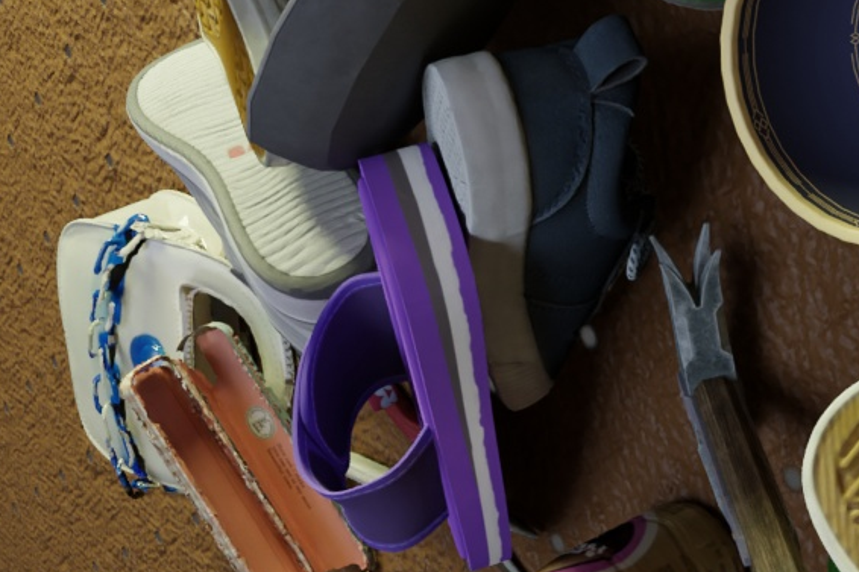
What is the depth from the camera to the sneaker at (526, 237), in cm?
58.3
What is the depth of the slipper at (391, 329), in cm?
61.2
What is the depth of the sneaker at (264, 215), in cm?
76.6
